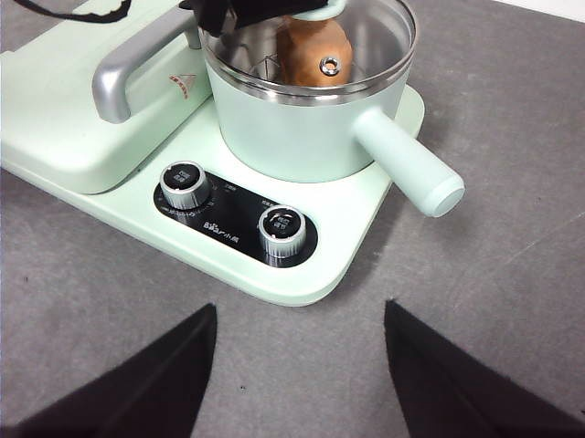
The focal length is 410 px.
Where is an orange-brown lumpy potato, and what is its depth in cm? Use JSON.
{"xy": [313, 49], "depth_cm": 29.7}
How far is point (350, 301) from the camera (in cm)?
33.0
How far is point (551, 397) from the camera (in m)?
0.290
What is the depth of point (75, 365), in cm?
29.9
